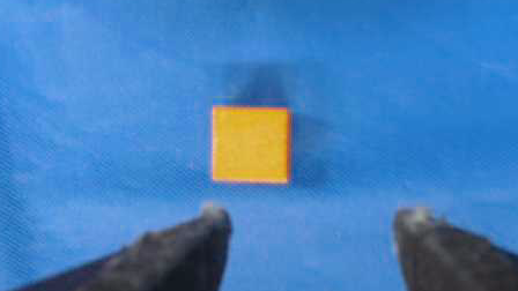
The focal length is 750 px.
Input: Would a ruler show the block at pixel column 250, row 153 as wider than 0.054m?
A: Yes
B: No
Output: B
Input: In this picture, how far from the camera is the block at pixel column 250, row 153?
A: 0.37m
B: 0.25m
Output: B
